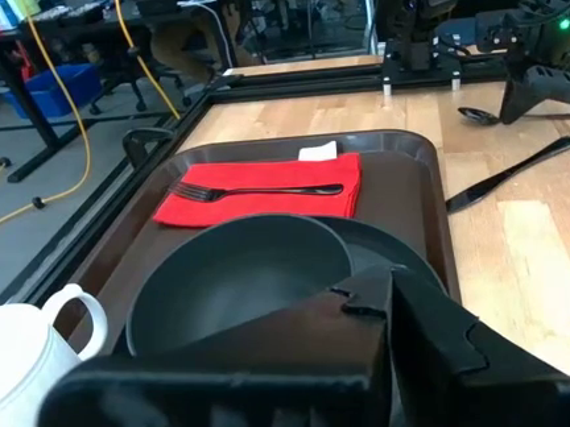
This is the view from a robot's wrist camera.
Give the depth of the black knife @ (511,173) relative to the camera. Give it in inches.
~17.3 in.

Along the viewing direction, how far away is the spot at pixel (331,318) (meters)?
~0.068 m.

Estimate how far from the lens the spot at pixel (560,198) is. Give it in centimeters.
~39.5 cm.

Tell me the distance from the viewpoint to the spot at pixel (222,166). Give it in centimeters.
~55.0 cm.

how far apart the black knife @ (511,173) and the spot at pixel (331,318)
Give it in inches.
~17.5 in.

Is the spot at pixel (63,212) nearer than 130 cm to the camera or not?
Nope.

